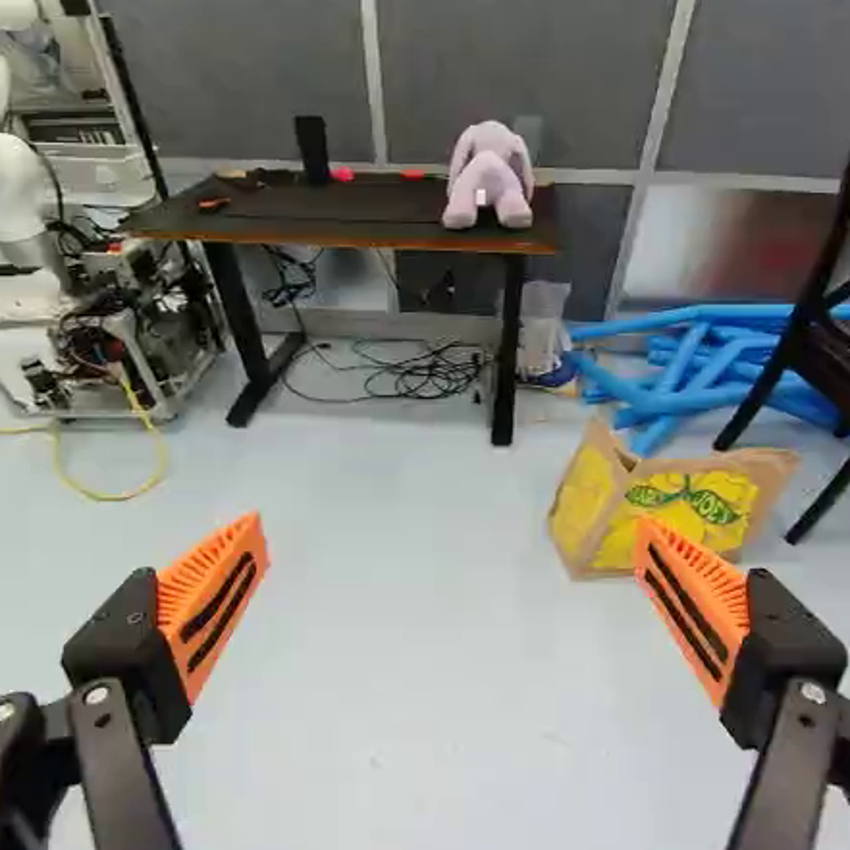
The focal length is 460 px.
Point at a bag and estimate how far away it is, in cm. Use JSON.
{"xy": [689, 502], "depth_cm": 102.9}
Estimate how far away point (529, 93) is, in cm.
132.8
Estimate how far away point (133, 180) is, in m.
1.350
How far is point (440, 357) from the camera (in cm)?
184.5
